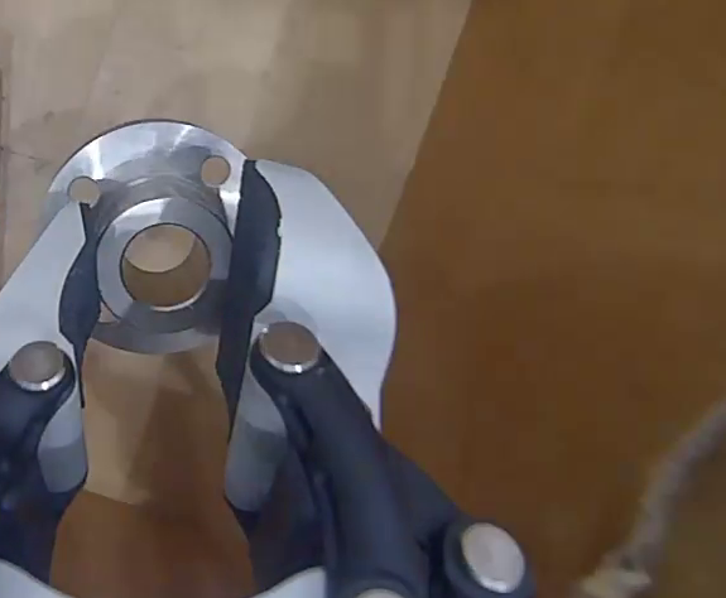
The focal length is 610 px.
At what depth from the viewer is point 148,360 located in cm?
20.5

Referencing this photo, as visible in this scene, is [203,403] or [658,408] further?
[203,403]

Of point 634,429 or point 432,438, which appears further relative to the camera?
point 432,438

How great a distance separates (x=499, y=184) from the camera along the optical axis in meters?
0.165

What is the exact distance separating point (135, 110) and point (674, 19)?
141 mm

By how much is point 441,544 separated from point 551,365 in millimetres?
62

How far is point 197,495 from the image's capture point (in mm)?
222

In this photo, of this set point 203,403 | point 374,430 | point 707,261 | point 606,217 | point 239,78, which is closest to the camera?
point 374,430

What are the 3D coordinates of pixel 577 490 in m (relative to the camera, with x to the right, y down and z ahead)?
(0.034, 0.032, 0.119)

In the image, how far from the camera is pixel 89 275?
105 millimetres

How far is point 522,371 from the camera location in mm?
139

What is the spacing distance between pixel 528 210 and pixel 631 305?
3.9 cm

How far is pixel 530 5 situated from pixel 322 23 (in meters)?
0.061

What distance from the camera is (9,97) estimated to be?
0.549ft

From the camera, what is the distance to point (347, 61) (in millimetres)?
198

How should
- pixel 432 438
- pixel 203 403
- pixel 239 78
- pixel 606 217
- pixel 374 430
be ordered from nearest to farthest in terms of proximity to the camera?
pixel 374 430 → pixel 606 217 → pixel 432 438 → pixel 239 78 → pixel 203 403

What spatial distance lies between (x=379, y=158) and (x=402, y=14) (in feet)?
0.155

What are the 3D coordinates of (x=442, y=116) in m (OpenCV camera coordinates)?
(0.025, -0.058, 0.205)

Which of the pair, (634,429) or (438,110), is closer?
(634,429)

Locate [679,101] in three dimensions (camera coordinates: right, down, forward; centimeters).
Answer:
(5.5, -3.5, 12.2)

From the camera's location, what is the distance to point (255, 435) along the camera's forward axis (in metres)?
0.085

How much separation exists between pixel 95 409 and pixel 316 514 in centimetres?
15.7

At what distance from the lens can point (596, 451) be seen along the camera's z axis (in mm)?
118
